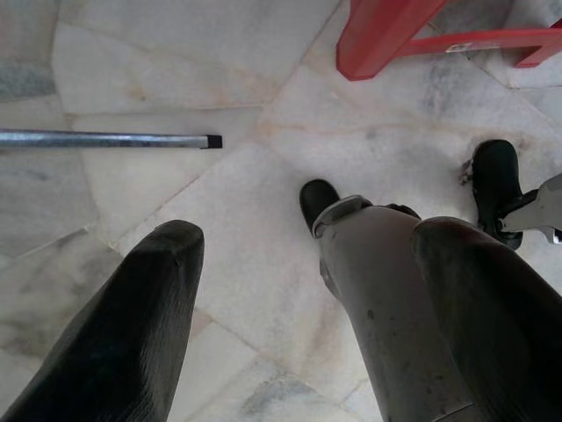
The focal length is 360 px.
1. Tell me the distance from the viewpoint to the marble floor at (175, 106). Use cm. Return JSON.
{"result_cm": 59.5}
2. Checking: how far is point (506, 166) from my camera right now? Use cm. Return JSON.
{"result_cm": 59.8}
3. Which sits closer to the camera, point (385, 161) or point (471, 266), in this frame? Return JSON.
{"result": "point (471, 266)"}
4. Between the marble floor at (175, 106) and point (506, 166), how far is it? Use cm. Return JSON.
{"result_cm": 56.9}
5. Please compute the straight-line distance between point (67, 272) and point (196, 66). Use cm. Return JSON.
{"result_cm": 42.8}
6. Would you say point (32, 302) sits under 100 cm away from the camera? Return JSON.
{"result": true}
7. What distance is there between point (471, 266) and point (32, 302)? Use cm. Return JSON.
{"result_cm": 77.0}
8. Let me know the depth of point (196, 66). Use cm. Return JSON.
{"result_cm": 58.7}
